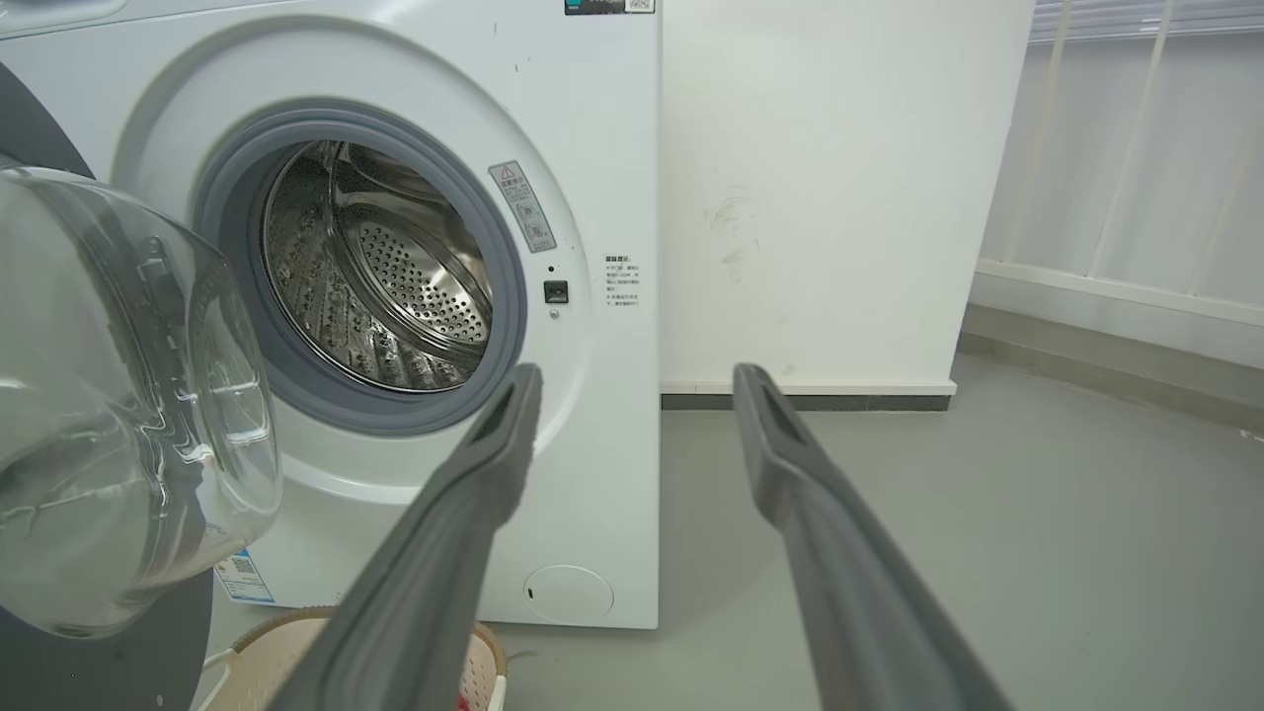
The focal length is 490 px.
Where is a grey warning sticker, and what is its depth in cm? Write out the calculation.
Pixel: (507, 174)
Opposite edges: (502, 164), (546, 249)
Size in the image = √((546 − 502)² + (249 − 164)²) = 96 px
Physical size ≈ 8.1 cm
Depth = focal length × physical size ÷ size in the image = 490 × 8.1 ÷ 96 = 41.3 cm
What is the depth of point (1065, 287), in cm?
131.9
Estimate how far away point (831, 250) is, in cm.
100.0
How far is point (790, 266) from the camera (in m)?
1.021
